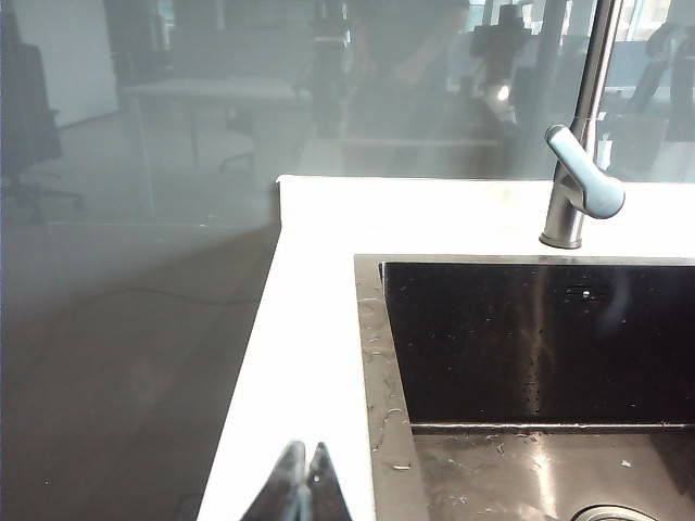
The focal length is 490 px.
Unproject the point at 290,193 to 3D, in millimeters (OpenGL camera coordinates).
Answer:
(-85, 88, -634)

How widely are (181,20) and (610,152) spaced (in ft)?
1.783

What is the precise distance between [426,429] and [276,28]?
0.494 meters

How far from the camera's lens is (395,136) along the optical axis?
61.7 centimetres

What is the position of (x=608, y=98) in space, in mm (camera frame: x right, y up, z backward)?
(310, 202, -610)

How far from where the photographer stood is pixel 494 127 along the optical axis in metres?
0.620

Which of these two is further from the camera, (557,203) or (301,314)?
(557,203)

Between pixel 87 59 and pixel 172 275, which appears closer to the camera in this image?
pixel 87 59

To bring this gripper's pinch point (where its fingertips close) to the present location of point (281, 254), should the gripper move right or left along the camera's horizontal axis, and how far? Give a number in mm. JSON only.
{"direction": "left", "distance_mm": 71}

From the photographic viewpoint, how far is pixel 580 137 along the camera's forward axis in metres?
0.543

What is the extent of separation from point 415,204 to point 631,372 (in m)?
0.321

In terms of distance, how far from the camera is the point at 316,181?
62.8 centimetres

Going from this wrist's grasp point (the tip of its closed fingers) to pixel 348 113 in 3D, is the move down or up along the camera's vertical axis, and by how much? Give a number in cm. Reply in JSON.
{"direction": "up", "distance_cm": 22.0}

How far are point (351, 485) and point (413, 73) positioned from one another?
0.491m

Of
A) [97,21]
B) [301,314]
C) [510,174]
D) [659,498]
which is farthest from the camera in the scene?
[510,174]

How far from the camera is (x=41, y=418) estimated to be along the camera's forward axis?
0.738 metres

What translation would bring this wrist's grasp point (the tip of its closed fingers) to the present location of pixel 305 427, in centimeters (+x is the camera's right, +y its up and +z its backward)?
(-1.9, -5.5, -18.1)

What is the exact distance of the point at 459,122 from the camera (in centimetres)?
61.5

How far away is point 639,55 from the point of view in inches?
23.31

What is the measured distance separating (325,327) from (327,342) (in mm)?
24

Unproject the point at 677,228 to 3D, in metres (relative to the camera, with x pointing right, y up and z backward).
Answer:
(0.418, 0.044, -0.647)

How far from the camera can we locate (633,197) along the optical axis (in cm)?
63.4

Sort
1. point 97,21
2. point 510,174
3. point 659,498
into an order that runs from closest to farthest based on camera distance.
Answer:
point 659,498
point 97,21
point 510,174

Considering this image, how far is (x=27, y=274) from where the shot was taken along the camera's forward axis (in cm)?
65.3

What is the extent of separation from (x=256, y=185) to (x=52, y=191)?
250mm

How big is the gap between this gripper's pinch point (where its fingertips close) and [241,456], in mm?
178
